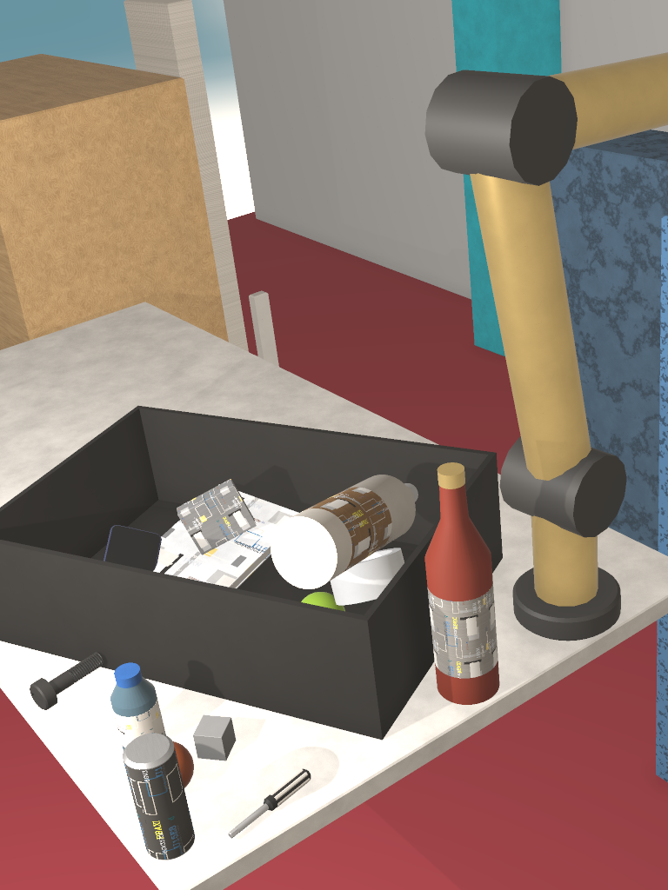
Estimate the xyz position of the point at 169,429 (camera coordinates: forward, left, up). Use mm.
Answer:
(1862, 258, 24)

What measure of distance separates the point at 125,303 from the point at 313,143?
3023mm

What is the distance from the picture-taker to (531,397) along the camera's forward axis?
1.360 meters

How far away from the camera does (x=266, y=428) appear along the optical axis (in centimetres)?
176.8

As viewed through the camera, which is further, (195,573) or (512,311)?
(195,573)

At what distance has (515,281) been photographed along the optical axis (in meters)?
1.274

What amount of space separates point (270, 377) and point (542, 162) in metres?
1.209

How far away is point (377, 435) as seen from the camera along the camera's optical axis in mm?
2065

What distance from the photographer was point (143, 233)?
9.519 ft

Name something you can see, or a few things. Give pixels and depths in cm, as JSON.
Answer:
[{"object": "box", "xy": [216, 516], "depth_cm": 167.2}]

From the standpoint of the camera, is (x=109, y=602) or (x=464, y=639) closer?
(x=464, y=639)

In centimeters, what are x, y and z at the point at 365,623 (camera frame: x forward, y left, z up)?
(130.5, -3.5, -19.6)

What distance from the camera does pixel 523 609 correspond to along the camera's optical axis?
4.985ft

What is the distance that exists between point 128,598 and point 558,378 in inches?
23.19

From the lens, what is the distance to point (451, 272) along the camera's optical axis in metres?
5.112

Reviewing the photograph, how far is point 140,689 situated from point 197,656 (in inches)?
4.50

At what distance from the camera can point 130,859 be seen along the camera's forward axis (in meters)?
2.465

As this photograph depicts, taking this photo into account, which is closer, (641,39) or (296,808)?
(296,808)
